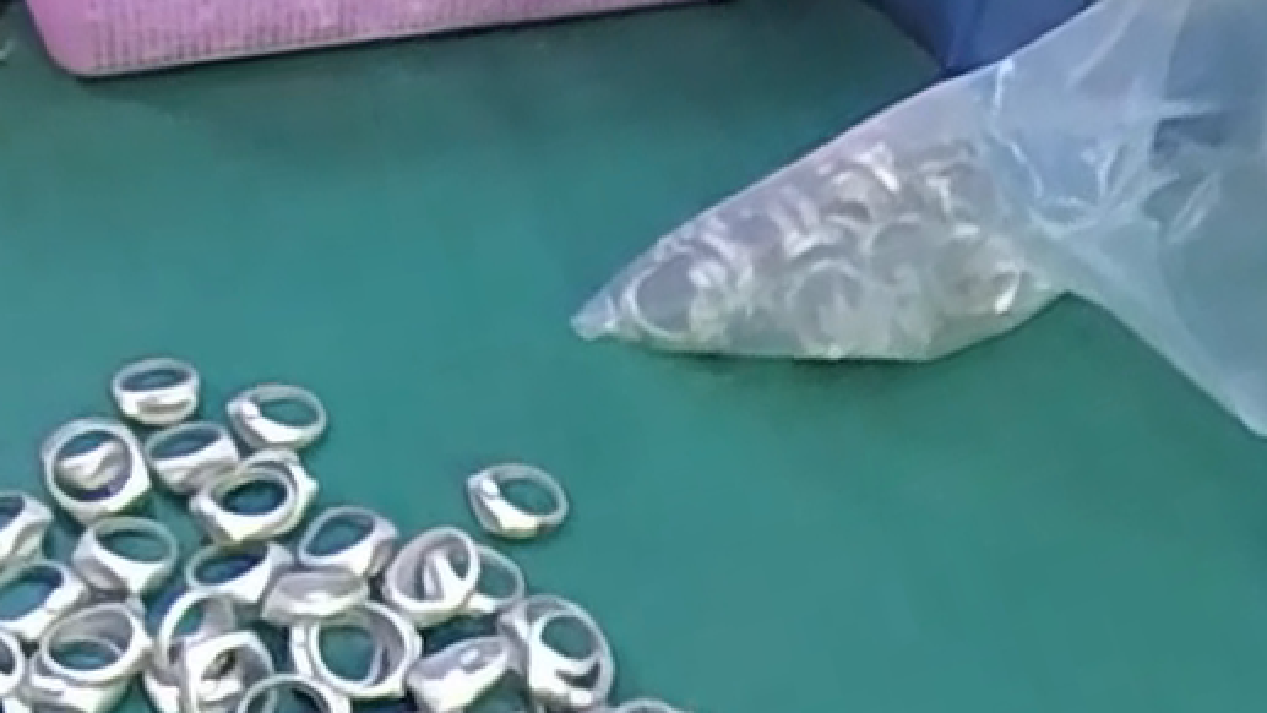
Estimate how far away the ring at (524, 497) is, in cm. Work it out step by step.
Endpoints: (468, 502), (569, 502)
Physical size ≈ 2.5 cm
Apparent size = 569 - 468 = 101 px
Focal length ≈ 1710 px
Distance from the camera = focal length · physical size / apparent size = 1710 · 2.5 / 101 = 42.3 cm
